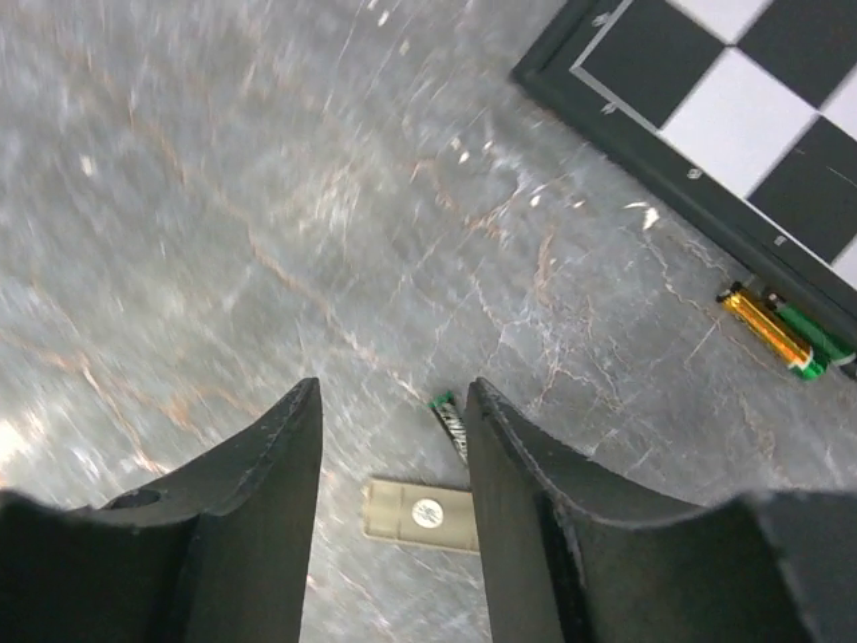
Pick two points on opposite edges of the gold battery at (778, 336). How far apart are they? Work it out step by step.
True size: about 3.8 cm
Endpoints: (728, 290), (809, 364)
Size in the image = sqrt((809 - 728)^2 + (364 - 290)^2) = 110 px
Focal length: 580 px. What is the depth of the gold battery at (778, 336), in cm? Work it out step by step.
Depth = focal length * true size / size in the image = 580 * 3.8 / 110 = 20.0 cm
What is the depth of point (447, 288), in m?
0.221
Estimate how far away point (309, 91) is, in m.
0.222
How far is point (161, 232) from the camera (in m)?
0.233
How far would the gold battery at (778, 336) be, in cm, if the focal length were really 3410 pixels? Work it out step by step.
Depth = focal length * true size / size in the image = 3410 * 3.8 / 110 = 117.8 cm
